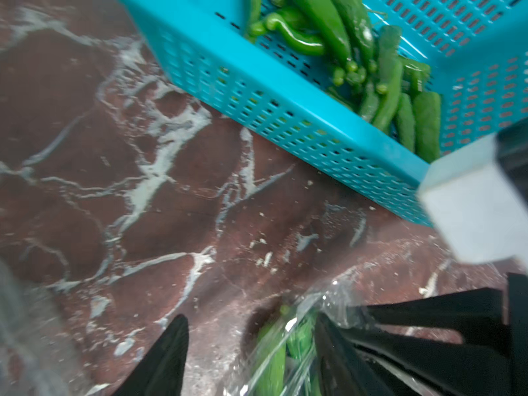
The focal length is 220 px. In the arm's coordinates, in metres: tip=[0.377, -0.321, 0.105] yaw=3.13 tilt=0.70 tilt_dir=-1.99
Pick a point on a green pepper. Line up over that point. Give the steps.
Green pepper: at (307, 43)
Where the gripper would land: (216, 283)
Gap right in the picture ~ 0.067 m
Gap up in the picture ~ 0.188 m
Picture right, in the arm's axes = (cos(yaw), sin(yaw)) = (cos(3.13), sin(3.13)) = (-1.000, 0.012)
Picture up, in the arm's axes = (-sin(yaw), cos(yaw)) = (-0.012, -1.000)
Move = gap right * picture right + gap up * picture up = 0.067 * (-1.000, 0.012) + 0.188 * (-0.012, -1.000) = (-0.069, -0.187) m
New position = tip + move = (0.377, -0.321) + (-0.069, -0.187) = (0.308, -0.508) m
Distance to move = sqrt((-0.069)**2 + (-0.187)**2) = 0.199 m
Lined up to begin with (within 0.02 m)? 0.199 >= 0.02, so no
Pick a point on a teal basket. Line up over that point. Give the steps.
Teal basket: at (491, 46)
Where the gripper would land: (216, 283)
Gap right in the picture ~ 0.267 m
Gap up in the picture ~ 0.215 m
Picture right, in the arm's axes = (cos(yaw), sin(yaw)) = (cos(3.13), sin(3.13)) = (-1.000, 0.012)
Picture up, in the arm's axes = (-sin(yaw), cos(yaw)) = (-0.012, -1.000)
Move = gap right * picture right + gap up * picture up = 0.267 * (-1.000, 0.012) + 0.215 * (-0.012, -1.000) = (-0.270, -0.212) m
New position = tip + move = (0.377, -0.321) + (-0.270, -0.212) = (0.107, -0.533) m
Distance to move = sqrt((-0.270)**2 + (-0.212)**2) = 0.343 m
Lined up to begin with (within 0.02 m)? 0.343 >= 0.02, so no
